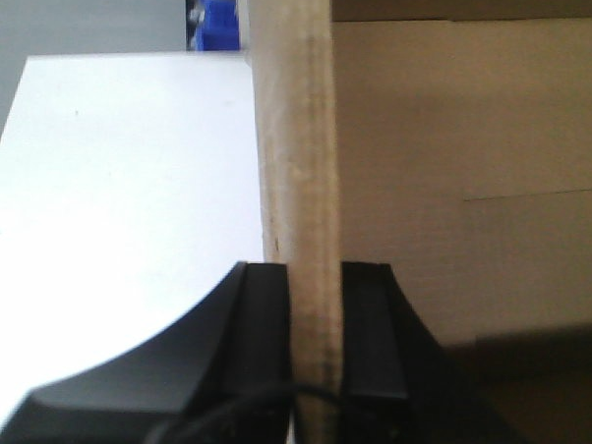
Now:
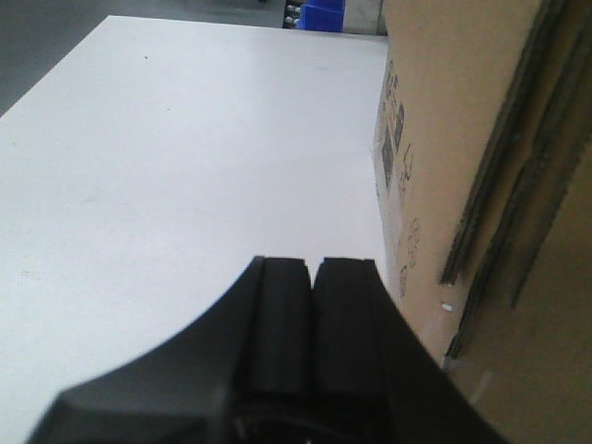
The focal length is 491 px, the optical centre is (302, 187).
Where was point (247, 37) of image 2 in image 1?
[159, 70]
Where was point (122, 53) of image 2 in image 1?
[54, 110]
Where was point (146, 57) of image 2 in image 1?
[76, 111]
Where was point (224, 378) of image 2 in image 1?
on the gripper
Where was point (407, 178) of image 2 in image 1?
hidden
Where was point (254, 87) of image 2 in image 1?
[175, 138]
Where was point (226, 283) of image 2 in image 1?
hidden
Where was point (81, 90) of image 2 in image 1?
[34, 165]
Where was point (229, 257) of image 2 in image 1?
hidden
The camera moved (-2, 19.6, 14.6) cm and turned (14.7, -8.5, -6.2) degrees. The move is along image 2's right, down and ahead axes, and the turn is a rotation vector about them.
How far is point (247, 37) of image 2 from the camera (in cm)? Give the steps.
Same point in image 1: (159, 70)
Lens distortion: small
Corrected for the turn = (159, 70) rotated by (-14.7, 8.5, 6.2) degrees = (244, 190)
Disparity in y = 190 - 37 = 153 px
Pixels from centre = 190 - 187 = 3 px
Depth = (focal length * move down - pixels from centre * move ahead) / disparity = (491 * 19.6 - 3 * 14.6) / 153 = (9623.6 - 43.8) / 153 = 9579.8 / 153 = 62.6 cm
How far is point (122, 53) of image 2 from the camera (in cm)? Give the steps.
Same point in image 1: (54, 110)
Lens distortion: small
Corrected for the turn = (54, 110) rotated by (-14.7, 8.5, 6.2) degrees = (145, 217)
Disparity in y = 217 - 53 = 164 px
Pixels from centre = 217 - 187 = 30 px
Depth = (focal length * move down - pixels from centre * move ahead) / disparity = (491 * 19.6 - 30 * 14.6) / 164 = (9623.6 - 438) / 164 = 9185.6 / 164 = 56.0 cm
